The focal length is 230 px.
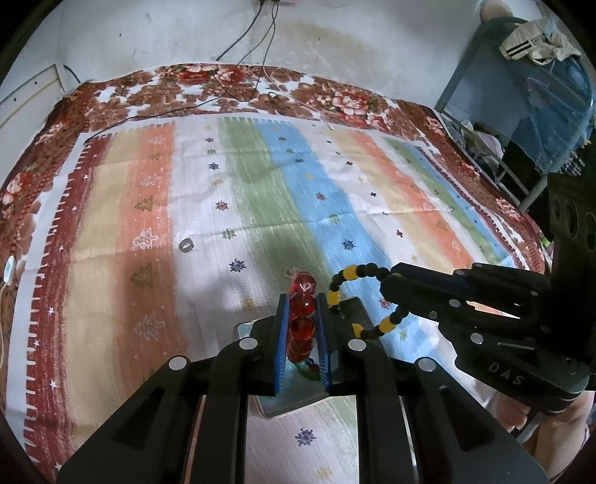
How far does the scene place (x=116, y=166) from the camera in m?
0.338

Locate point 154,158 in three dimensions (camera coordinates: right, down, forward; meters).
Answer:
(-0.308, -0.183, 0.380)

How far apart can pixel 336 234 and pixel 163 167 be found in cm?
35.9

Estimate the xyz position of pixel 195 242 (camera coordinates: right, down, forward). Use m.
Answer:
(-0.153, -0.005, 0.305)

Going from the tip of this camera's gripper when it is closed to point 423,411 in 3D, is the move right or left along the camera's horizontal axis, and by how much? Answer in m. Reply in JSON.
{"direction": "right", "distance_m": 0.035}

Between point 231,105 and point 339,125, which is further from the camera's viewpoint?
point 339,125

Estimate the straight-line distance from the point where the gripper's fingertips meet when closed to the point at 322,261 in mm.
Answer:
221

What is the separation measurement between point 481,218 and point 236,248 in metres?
0.854

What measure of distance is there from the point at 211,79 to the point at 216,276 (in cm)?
81.5

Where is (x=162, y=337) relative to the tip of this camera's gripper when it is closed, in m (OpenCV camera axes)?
(-0.158, 0.069, 0.080)

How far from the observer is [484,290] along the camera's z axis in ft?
0.391

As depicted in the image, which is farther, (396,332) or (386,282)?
(396,332)

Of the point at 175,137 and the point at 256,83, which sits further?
the point at 256,83

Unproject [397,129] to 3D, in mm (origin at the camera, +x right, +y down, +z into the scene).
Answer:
(455, -554, 916)

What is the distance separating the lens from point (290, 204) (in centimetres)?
40.7

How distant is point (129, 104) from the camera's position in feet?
1.540

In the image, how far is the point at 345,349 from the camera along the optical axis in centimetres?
7.5

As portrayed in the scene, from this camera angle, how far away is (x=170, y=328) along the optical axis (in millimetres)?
220

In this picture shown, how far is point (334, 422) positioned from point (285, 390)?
0.071 m

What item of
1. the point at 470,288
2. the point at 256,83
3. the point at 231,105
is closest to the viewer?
the point at 470,288

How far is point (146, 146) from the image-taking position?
0.397 m

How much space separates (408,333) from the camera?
30.0cm

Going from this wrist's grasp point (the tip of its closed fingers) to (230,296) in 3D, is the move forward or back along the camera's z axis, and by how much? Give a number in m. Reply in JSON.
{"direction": "forward", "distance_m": 0.142}

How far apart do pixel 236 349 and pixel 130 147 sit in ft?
1.793

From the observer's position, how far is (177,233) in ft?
0.992

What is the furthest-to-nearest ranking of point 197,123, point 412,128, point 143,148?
point 412,128 > point 197,123 > point 143,148
